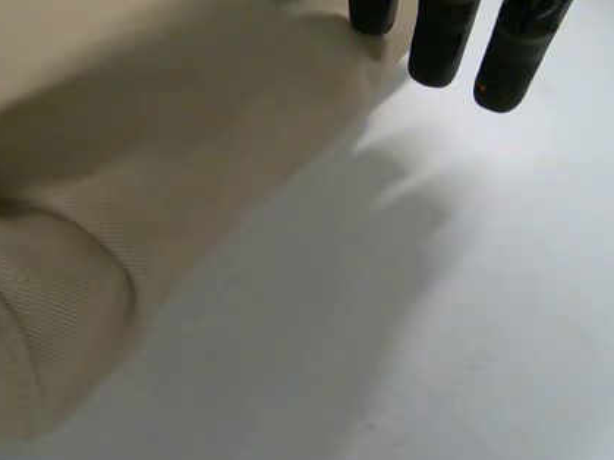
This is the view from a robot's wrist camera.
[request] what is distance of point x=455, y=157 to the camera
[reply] Its depth is about 30.5 centimeters.
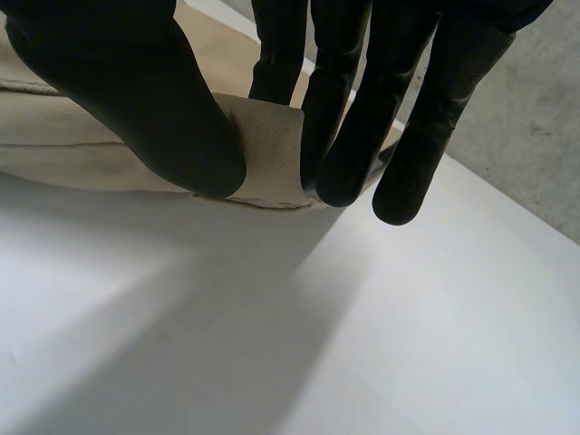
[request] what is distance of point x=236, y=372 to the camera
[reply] Its depth is about 19.0 centimeters.
